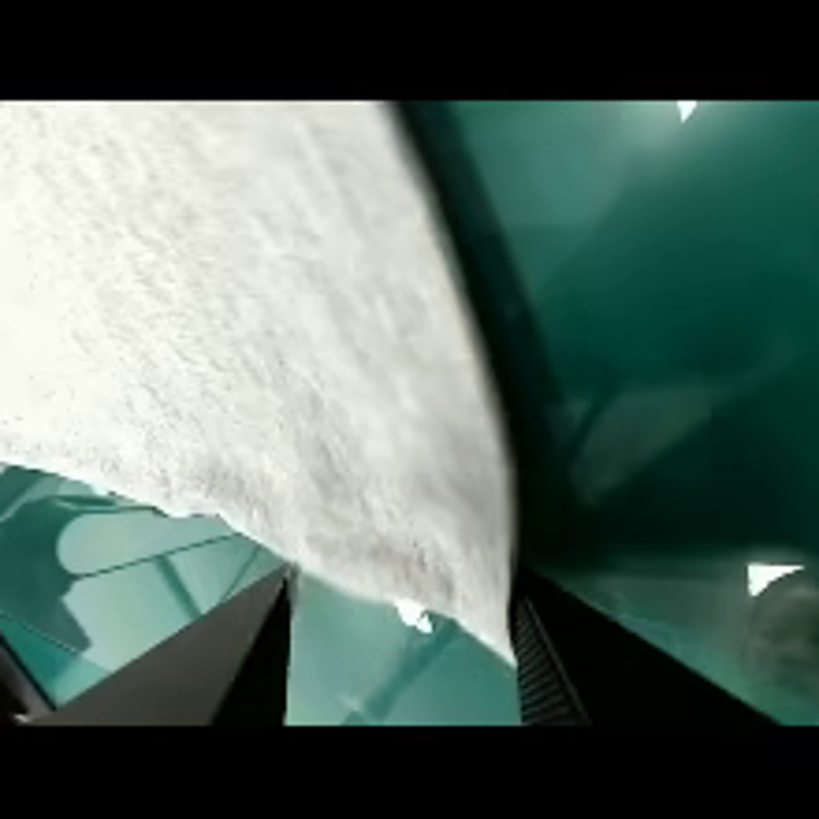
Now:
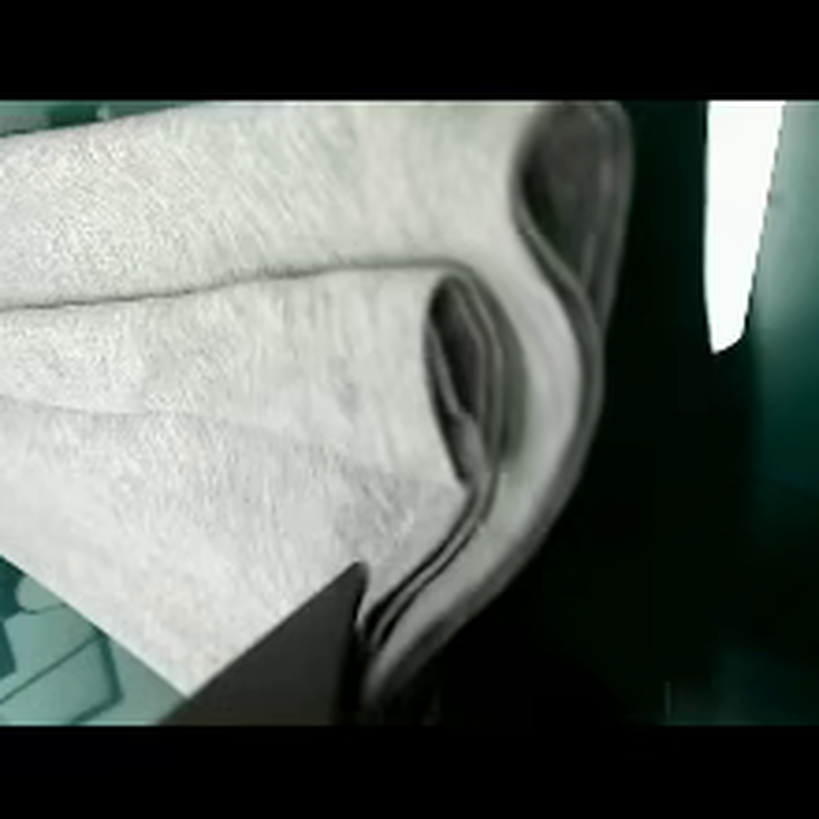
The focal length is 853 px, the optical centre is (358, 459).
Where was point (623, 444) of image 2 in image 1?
out of view
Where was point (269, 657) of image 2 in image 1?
on the gripper
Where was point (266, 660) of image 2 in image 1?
on the gripper
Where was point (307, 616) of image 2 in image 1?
on the gripper
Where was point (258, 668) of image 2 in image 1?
on the gripper
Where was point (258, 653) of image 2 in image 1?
on the gripper
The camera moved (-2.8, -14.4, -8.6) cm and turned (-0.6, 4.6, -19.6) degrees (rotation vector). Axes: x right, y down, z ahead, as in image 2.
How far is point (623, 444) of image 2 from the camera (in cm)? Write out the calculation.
Match in image 1: out of view, so can't triangulate
Estimated depth ≈ 12.7 cm
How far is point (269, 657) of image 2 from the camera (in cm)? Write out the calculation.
Match in image 1: it moves with the camera, so can't triangulate
Estimated depth ≈ 12.3 cm
